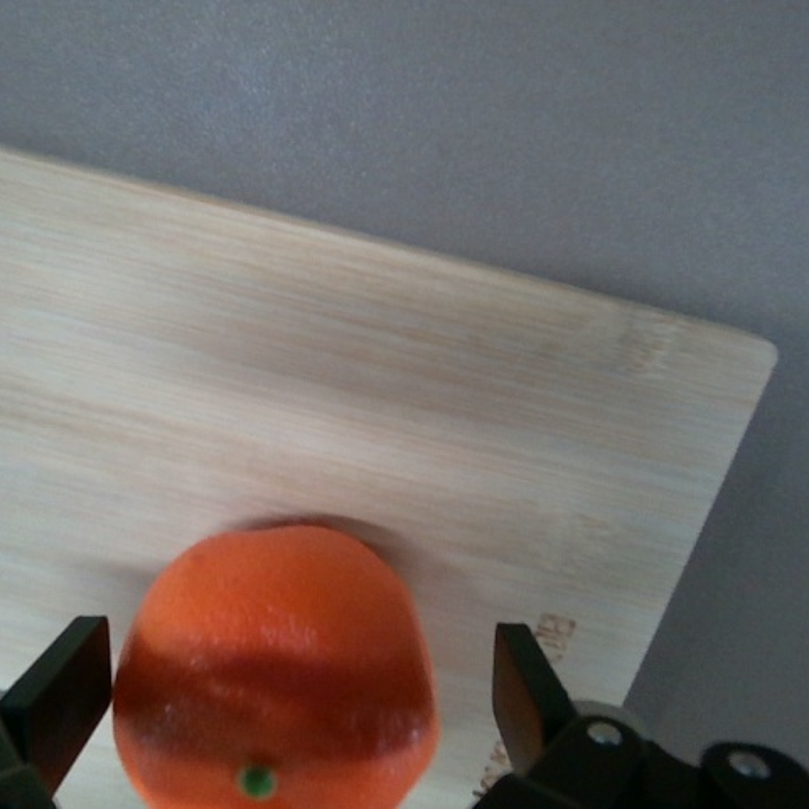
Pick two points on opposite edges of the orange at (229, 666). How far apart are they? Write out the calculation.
True size ~ 6.9 cm
Edges: (118, 666), (432, 666)
Size in pixels = 432 - 118 = 314 px
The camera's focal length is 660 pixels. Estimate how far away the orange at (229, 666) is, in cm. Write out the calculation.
Depth = focal length * true size / size in pixels = 660 * 6.9 / 314 = 14.5 cm
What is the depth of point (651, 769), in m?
0.101
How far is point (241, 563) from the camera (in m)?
0.145
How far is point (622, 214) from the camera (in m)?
0.161
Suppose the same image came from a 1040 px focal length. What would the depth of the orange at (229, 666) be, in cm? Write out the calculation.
Depth = focal length * true size / size in pixels = 1040 * 6.9 / 314 = 22.9 cm
